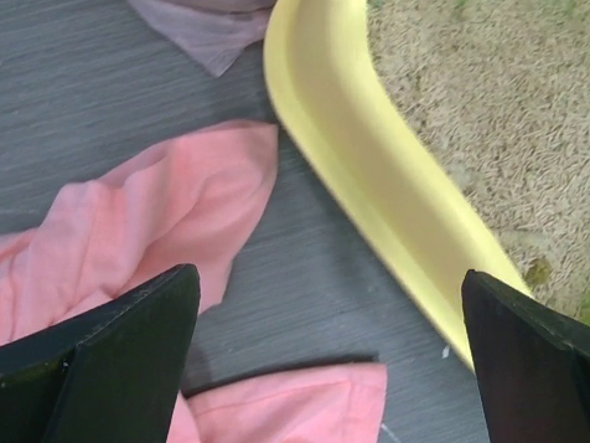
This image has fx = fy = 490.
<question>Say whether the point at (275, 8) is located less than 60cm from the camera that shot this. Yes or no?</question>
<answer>yes</answer>
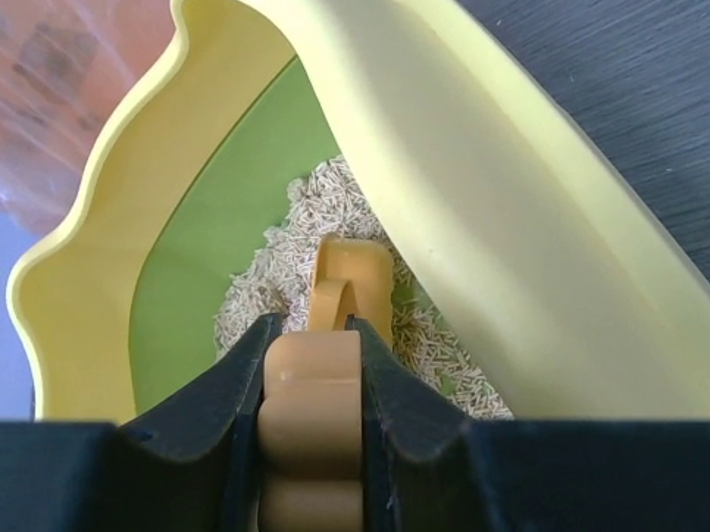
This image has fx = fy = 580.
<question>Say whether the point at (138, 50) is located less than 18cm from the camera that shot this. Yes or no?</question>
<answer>no</answer>
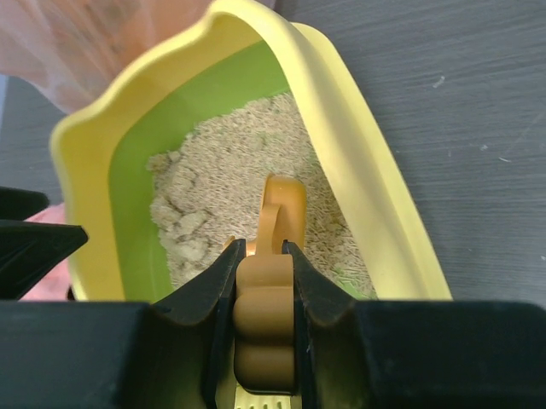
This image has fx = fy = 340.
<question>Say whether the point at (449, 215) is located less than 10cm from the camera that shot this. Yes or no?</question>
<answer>no</answer>
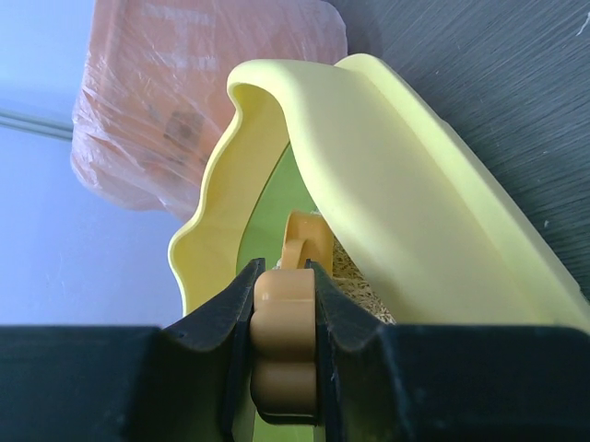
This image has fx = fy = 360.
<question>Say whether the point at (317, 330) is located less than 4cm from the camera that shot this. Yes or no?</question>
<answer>no</answer>
